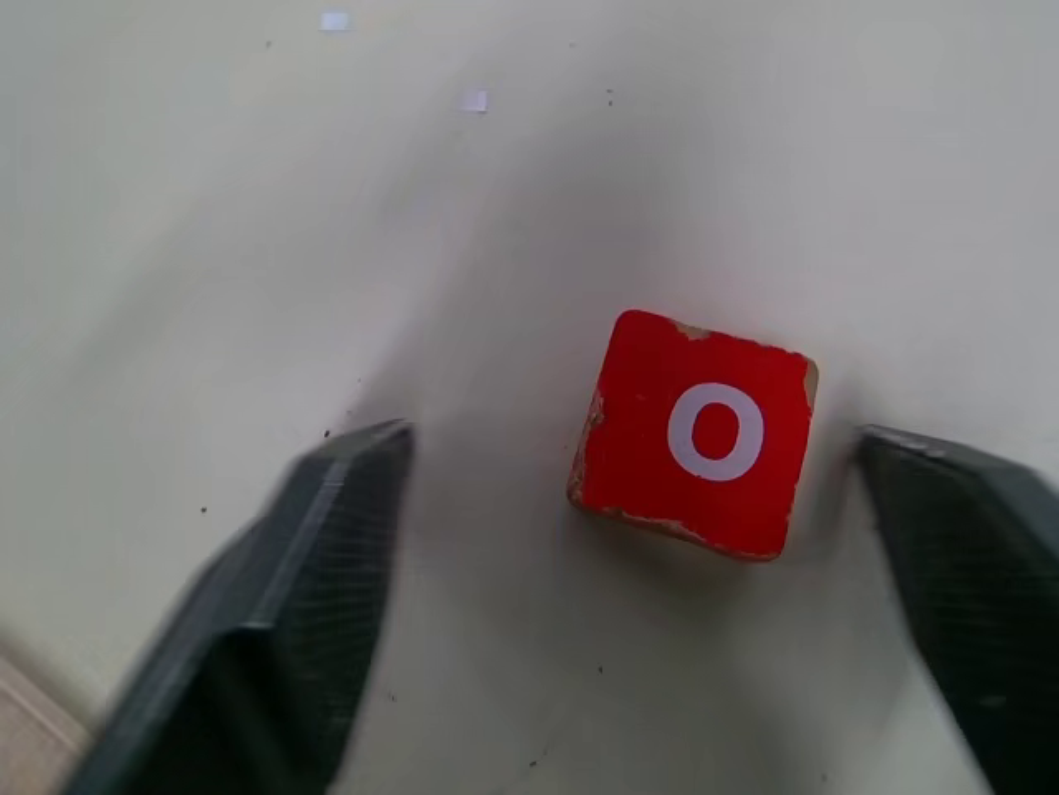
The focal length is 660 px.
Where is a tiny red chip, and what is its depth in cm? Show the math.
Position in the image: (697, 426)
Opposite edges: (592, 405), (802, 465)
Size in the image = sqrt((802 - 592)**2 + (465 - 405)**2) = 218 px
Actual size ~ 3.1 cm
Depth = focal length * actual size / size in the image = 660 * 3.1 / 218 = 9.4 cm
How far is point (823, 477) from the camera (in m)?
0.10
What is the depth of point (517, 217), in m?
0.11
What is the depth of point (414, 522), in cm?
9.9
